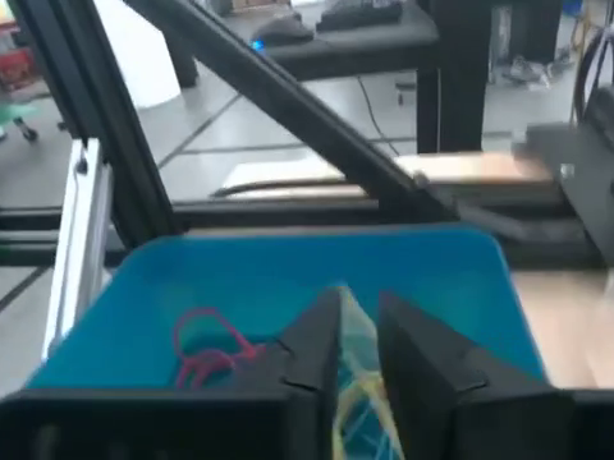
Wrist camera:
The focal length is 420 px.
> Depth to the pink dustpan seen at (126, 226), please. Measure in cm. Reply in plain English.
I don't see a pink dustpan.
